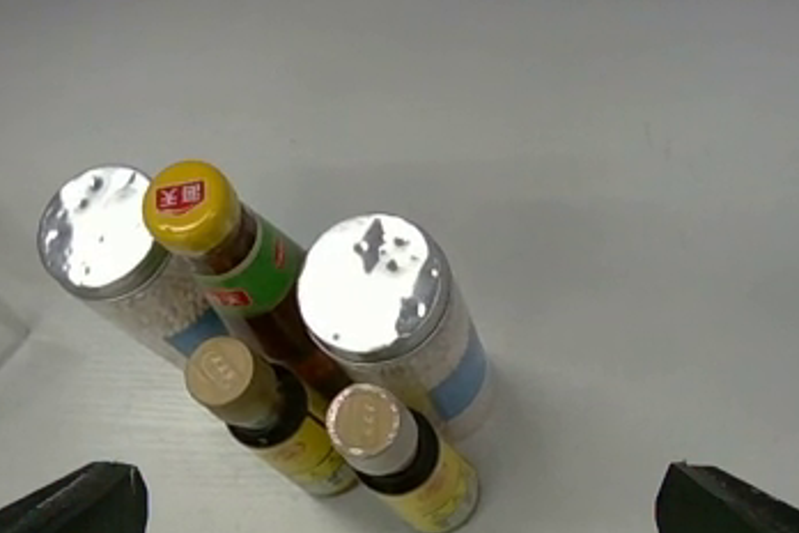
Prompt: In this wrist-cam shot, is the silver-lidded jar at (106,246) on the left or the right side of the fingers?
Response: left

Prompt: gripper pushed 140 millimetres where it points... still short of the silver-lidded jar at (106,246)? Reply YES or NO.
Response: YES

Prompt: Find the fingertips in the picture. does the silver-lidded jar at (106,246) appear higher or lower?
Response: higher

